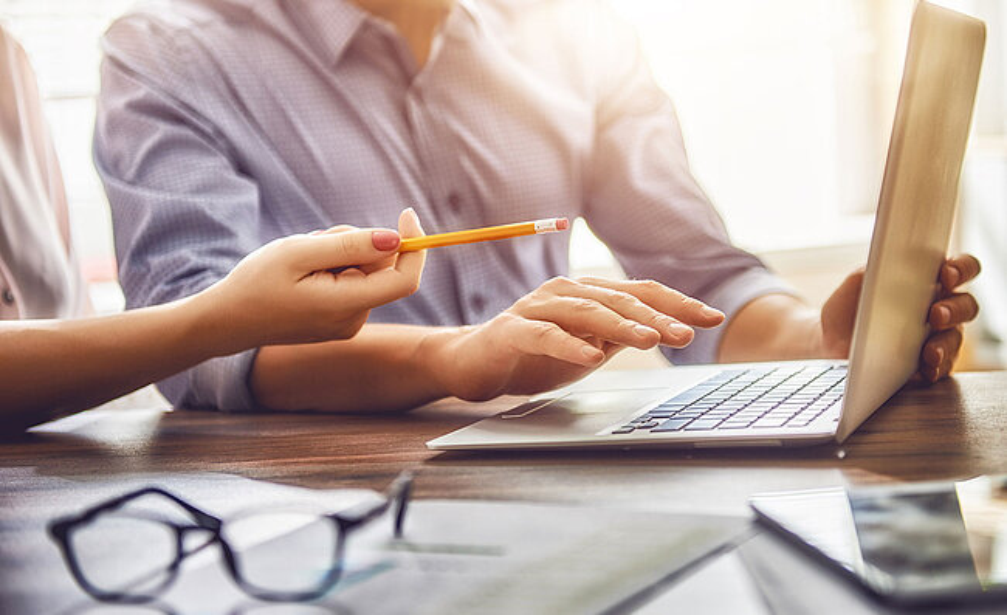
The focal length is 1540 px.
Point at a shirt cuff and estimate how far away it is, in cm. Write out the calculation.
Location: (730, 307)
Edge pixels: (674, 363), (769, 271)
Size in pixels = √((769 − 674)² + (363 − 271)²) = 132 px
Real size ≈ 12.9 cm
Distance = focal length × real size / size in pixels = 1540 × 12.9 / 132 = 150.5 cm
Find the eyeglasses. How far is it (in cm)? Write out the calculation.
Location: (247, 544)
Edge pixels: (61, 550), (402, 532)
Size in pixels = √((402 − 61)² + (550 − 532)²) = 341 px
Real size ≈ 17.2 cm
Distance = focal length × real size / size in pixels = 1540 × 17.2 / 341 = 77.7 cm
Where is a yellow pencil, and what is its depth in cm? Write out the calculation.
Location: (484, 234)
Edge pixels: (398, 247), (569, 222)
Size in pixels = √((569 − 398)² + (247 − 222)²) = 173 px
Real size ≈ 11.9 cm
Distance = focal length × real size / size in pixels = 1540 × 11.9 / 173 = 105.9 cm
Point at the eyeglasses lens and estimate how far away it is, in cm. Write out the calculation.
Location: (284, 550)
Edge pixels: (223, 538), (338, 558)
Size in pixels = √((338 − 223)² + (558 − 538)²) = 117 px
Real size ≈ 5.7 cm
Distance = focal length × real size / size in pixels = 1540 × 5.7 / 117 = 75.0 cm
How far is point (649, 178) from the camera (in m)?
1.666
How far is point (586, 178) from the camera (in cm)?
171.8
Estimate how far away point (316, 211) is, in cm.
153.6
